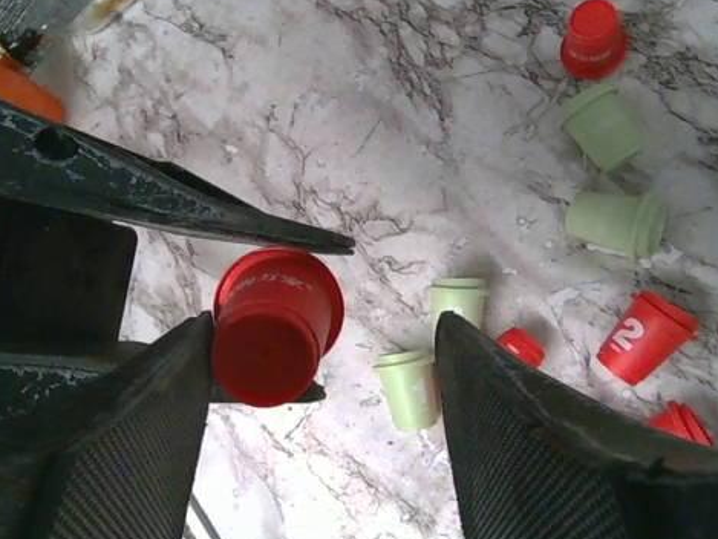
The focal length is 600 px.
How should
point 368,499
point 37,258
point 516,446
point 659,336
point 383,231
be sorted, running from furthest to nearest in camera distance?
point 383,231, point 368,499, point 659,336, point 37,258, point 516,446

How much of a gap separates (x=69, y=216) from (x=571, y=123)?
26.7 centimetres

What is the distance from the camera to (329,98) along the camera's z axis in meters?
0.42

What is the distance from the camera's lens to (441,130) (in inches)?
15.27

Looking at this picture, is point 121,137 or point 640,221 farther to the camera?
point 121,137

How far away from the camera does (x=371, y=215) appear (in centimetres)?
39.5

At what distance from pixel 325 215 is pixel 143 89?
21.4cm

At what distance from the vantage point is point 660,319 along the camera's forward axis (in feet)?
0.96

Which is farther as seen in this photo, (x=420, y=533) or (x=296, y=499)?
(x=296, y=499)

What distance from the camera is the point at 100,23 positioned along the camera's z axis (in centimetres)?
53.1

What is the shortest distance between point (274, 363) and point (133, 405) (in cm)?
4.9

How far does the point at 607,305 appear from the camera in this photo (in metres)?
0.33

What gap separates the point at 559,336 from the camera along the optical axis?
33.9cm

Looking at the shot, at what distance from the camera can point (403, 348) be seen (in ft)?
1.21

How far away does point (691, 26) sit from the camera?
0.34 metres

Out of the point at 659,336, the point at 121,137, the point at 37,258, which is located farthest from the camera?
the point at 121,137

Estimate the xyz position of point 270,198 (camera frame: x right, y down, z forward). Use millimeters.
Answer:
(-64, -51, 426)

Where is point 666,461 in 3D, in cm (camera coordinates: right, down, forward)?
(3.2, 2.0, 6.4)

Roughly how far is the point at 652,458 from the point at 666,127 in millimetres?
323

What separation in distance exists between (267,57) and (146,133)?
0.393ft

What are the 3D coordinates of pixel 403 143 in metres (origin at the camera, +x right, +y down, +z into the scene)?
(0.029, -0.083, 0.396)

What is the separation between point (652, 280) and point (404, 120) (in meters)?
0.18

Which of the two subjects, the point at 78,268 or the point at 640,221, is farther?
the point at 640,221
